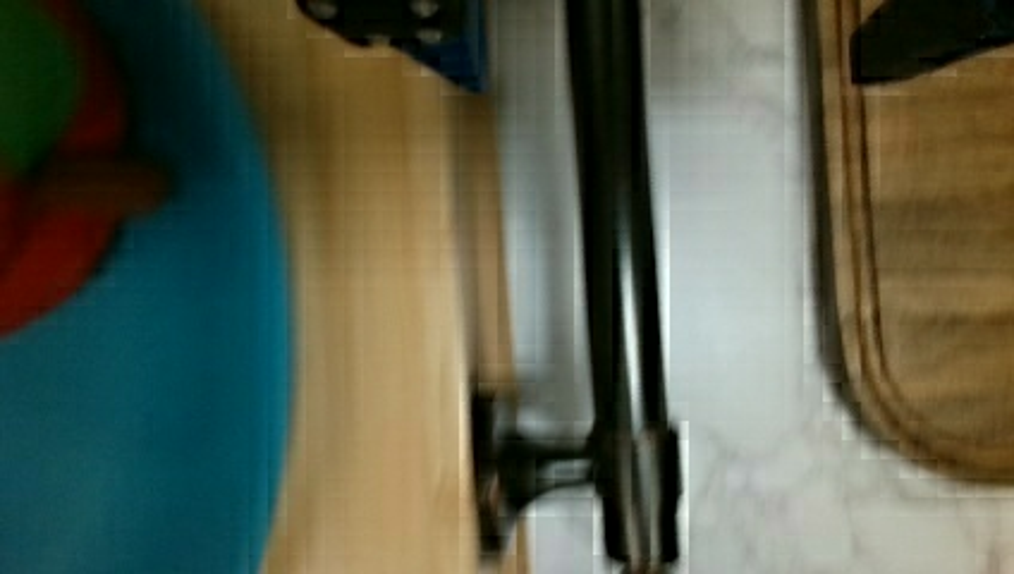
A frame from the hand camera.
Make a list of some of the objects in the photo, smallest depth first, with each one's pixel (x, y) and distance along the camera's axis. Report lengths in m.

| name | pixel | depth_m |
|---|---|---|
| red and green object | [63, 96] | 0.126 |
| blue plate | [144, 417] | 0.163 |
| wooden cutting board | [386, 175] | 0.166 |
| black metal handle | [634, 446] | 0.201 |
| wooden cutting board | [919, 192] | 0.267 |

